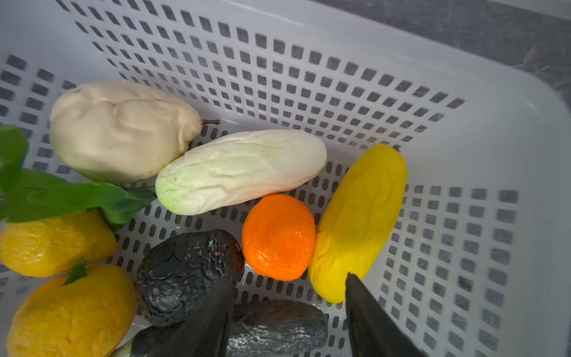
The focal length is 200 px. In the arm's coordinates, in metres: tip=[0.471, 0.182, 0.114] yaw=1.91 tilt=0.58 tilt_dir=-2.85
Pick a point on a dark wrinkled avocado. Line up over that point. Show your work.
Dark wrinkled avocado: pixel (188, 272)
Going straight down, the gripper lands at: (284, 255)
Offset right in the picture ≈ -0.061 m
Offset up in the picture ≈ -0.006 m
Picture right, in the arm's axes = (cos(yaw), sin(yaw)) = (cos(1.91), sin(1.91)) = (-0.333, 0.943)
Picture up, in the arm's axes = (-sin(yaw), cos(yaw)) = (-0.943, -0.333)
Move = offset right * picture right + offset up * picture up = -0.061 * (-0.333, 0.943) + (-0.006) * (-0.943, -0.333) = (0.026, -0.056) m
Goal = tip + move = (0.471, 0.182) + (0.026, -0.056) = (0.497, 0.126) m
Distance to move = sqrt(0.026^2 + (-0.056)^2) = 0.062 m
Already lined up (within 0.02 m)? 0.062 >= 0.02, so no
